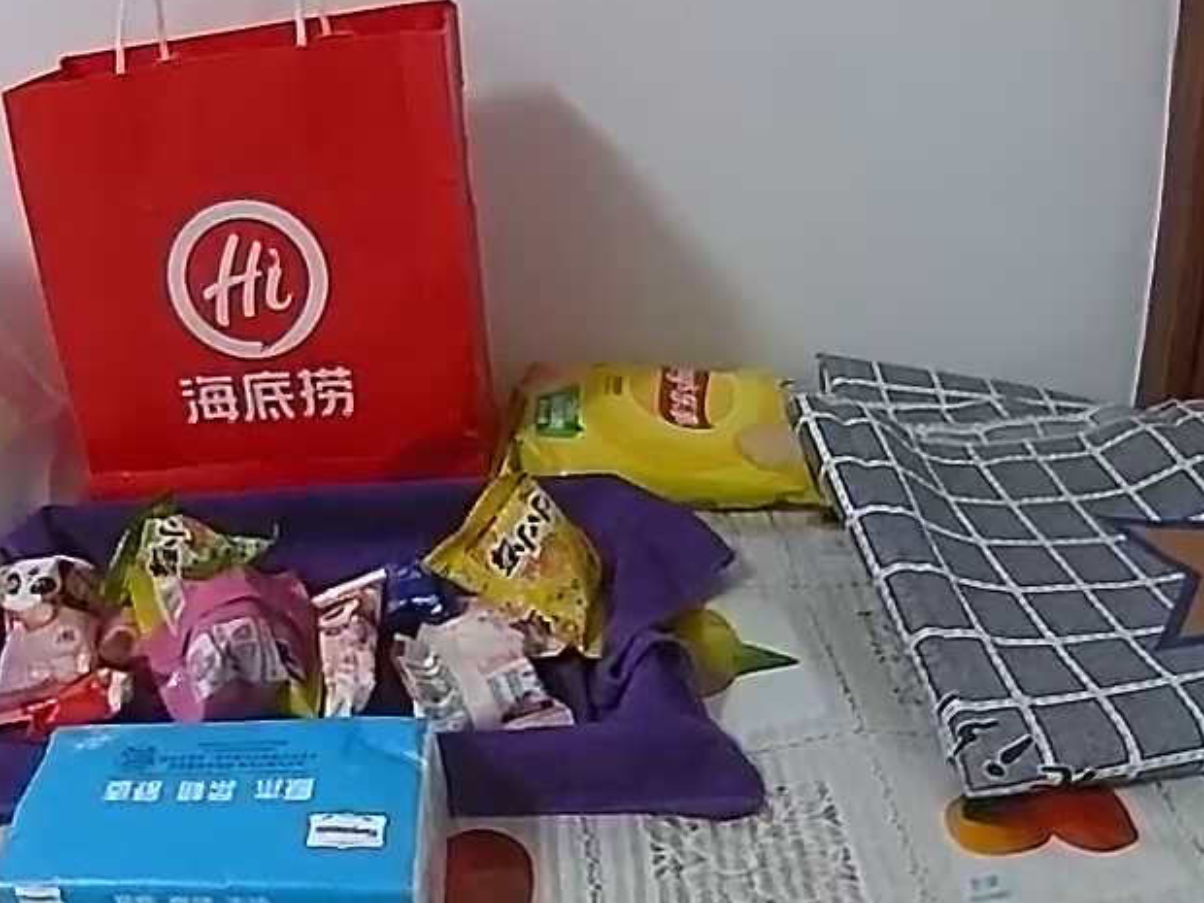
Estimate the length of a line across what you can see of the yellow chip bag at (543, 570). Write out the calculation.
Physical size: about 7.4 cm
Edges: (469, 515), (601, 614)
Size in the image = sqrt((601 - 469)^2 + (614 - 515)^2) = 165 px
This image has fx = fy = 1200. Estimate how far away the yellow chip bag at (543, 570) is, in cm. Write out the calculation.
Distance from the camera = focal length * physical size / size in the image = 1200 * 7.4 / 165 = 53.8 cm
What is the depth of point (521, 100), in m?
0.65
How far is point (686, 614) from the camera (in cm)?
57.6
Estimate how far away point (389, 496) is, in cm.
62.0
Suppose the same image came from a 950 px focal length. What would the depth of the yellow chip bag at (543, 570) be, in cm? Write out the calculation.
Distance from the camera = focal length * physical size / size in the image = 950 * 7.4 / 165 = 42.6 cm
